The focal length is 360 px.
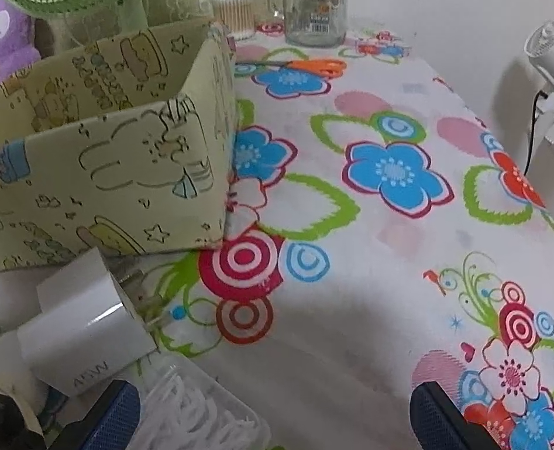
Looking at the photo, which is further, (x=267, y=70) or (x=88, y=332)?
(x=267, y=70)

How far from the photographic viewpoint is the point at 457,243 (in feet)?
0.68

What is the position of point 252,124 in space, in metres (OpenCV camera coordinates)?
(-0.021, -0.086, 0.301)

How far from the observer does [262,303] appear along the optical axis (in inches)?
7.31

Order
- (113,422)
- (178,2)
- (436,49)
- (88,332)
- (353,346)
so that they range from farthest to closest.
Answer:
1. (436,49)
2. (178,2)
3. (353,346)
4. (88,332)
5. (113,422)

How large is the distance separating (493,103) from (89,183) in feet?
2.58

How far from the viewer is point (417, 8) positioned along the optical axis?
1.678ft

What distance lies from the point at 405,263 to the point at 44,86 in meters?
0.32

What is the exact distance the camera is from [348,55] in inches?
16.15

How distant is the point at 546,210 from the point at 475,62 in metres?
0.51

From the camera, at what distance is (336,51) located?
1.378ft

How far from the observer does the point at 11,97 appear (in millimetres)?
238

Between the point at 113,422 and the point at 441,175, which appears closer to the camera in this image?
the point at 113,422

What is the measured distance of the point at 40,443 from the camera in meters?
0.10

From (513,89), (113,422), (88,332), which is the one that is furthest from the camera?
(513,89)

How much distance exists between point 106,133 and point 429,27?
24.24 inches

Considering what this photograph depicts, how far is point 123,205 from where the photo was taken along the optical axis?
0.17m

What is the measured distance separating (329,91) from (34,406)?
0.35 meters

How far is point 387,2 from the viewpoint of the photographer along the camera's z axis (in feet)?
1.66

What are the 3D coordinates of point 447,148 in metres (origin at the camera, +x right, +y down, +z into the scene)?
(0.141, -0.068, 0.274)

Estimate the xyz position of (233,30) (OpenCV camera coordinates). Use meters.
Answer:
(-0.060, -0.280, 0.457)

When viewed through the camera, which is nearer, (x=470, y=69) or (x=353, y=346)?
(x=353, y=346)

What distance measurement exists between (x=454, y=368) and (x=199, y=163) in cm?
15.9
